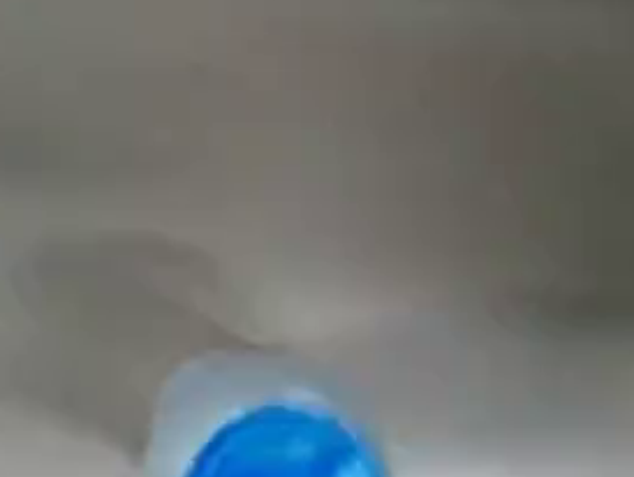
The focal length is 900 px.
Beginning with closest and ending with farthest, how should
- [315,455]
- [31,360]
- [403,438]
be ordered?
[315,455] → [31,360] → [403,438]

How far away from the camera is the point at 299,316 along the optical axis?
0.525 m

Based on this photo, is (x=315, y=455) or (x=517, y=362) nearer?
(x=315, y=455)

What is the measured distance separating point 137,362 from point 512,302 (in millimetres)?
225

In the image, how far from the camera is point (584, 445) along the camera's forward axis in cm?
54.7

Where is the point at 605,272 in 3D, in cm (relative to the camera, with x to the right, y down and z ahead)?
(17.8, 2.0, 56.0)

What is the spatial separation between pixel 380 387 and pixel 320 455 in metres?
0.261

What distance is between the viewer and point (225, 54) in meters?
0.531

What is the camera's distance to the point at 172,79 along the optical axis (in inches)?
20.64

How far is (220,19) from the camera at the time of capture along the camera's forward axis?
532mm

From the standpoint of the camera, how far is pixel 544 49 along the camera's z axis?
566 mm

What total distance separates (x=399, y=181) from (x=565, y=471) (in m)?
0.201

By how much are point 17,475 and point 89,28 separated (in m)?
0.255

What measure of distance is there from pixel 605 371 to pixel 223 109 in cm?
28.1

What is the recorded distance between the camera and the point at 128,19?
52.3 centimetres

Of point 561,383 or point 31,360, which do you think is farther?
point 561,383

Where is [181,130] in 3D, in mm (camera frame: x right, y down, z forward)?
(-79, -63, 523)

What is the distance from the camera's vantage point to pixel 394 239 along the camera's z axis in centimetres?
53.9

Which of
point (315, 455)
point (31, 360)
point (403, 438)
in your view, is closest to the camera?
point (315, 455)

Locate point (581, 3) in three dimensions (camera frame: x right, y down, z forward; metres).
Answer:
(0.170, -0.151, 0.573)

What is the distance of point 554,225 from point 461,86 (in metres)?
0.103

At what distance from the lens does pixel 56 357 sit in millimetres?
499

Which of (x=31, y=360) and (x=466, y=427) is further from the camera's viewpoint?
(x=466, y=427)
